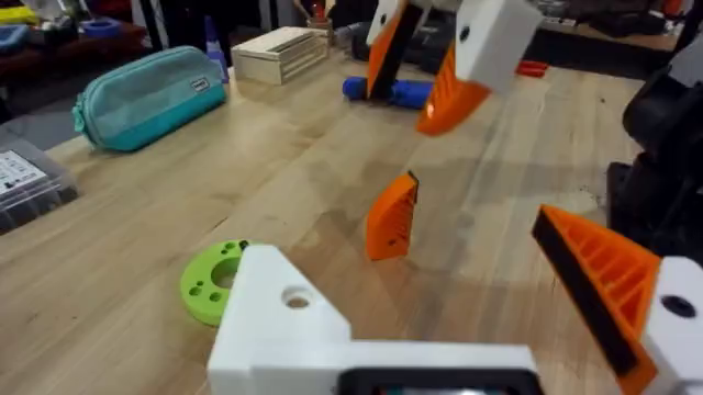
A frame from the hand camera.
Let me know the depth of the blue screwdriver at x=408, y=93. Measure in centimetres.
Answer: Approx. 65.7 centimetres
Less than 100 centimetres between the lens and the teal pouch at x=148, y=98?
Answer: Yes
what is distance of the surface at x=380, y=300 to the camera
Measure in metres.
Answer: Approx. 0.361 metres
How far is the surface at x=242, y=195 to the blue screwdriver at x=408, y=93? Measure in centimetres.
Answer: Approx. 33.3 centimetres
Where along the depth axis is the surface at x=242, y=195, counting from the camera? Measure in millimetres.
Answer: Approx. 481 millimetres
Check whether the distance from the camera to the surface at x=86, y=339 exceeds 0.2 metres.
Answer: Yes
